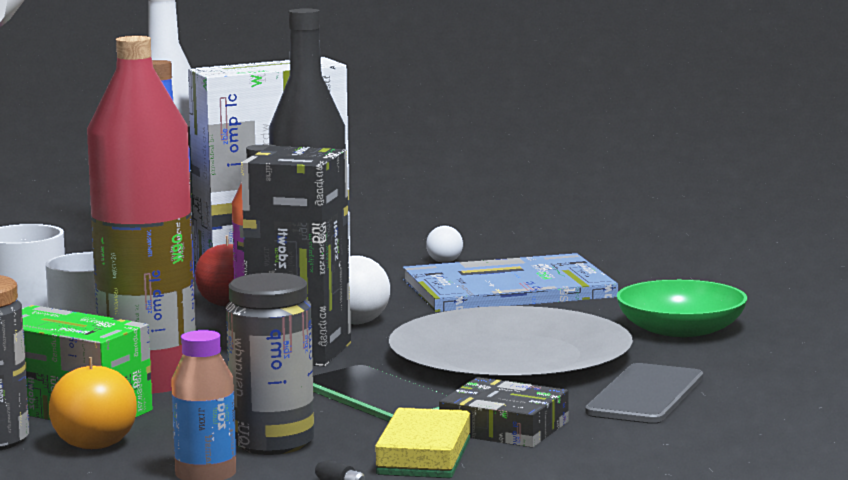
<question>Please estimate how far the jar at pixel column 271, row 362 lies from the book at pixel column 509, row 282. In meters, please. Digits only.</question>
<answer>0.54</answer>
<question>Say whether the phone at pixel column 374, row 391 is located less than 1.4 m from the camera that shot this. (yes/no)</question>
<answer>no</answer>
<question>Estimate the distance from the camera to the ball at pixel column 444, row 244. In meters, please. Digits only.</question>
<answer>2.40</answer>
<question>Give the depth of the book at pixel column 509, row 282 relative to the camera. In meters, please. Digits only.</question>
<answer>2.28</answer>
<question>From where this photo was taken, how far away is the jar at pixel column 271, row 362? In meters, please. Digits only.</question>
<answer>1.79</answer>
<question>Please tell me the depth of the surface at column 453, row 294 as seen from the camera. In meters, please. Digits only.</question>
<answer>2.24</answer>
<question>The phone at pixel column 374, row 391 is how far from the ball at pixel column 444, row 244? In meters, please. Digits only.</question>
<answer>0.47</answer>
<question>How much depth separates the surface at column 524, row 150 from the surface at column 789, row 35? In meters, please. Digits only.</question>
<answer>0.96</answer>
